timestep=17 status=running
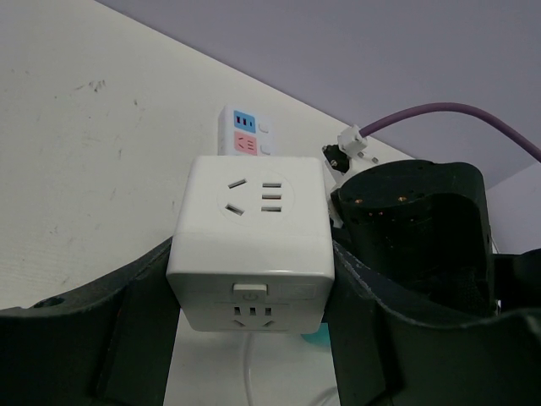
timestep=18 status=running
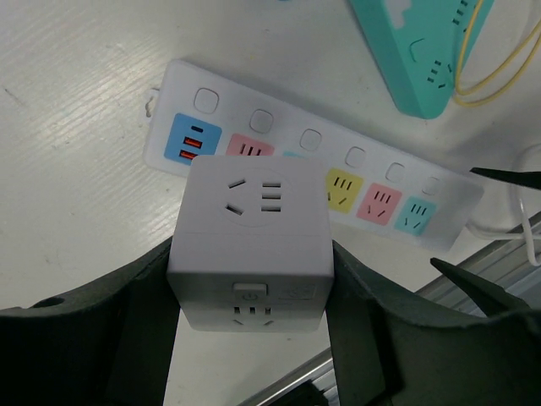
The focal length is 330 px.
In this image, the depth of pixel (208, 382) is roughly 0.37 m.
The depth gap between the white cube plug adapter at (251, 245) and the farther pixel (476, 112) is 0.19 m.
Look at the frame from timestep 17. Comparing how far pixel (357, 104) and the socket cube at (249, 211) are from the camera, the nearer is the socket cube at (249, 211).
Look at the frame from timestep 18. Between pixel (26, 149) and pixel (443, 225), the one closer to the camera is pixel (26, 149).
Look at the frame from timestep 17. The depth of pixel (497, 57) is 0.56 m.
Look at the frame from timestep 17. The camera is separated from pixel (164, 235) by 0.36 m.
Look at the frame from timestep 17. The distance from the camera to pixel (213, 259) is 0.11 m.
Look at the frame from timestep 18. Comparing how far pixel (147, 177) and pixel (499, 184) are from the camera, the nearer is pixel (147, 177).
